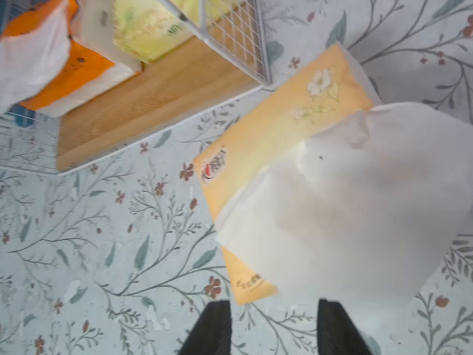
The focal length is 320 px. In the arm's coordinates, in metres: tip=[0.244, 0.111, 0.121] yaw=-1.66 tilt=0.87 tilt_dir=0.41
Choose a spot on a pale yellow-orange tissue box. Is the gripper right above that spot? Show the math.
Pale yellow-orange tissue box: pixel (328, 91)
Where the gripper would land: (341, 291)
Gap right in the picture ≈ -0.001 m
Gap up in the picture ≈ 0.095 m
Picture right, in the arm's axes = (cos(yaw), sin(yaw)) = (cos(-1.66), sin(-1.66)) = (-0.089, -0.996)
Picture up, in the arm's axes = (-sin(yaw), cos(yaw)) = (0.996, -0.089)
Move = gap right * picture right + gap up * picture up = -0.001 * (-0.089, -0.996) + 0.095 * (0.996, -0.089) = (0.095, -0.007) m
Goal = tip + move = (0.244, 0.111) + (0.095, -0.007) = (0.339, 0.104) m
Distance to move = sqrt(0.095^2 + (-0.007)^2) = 0.095 m
Lined up (within 0.02 m)? 0.095 >= 0.02, so no
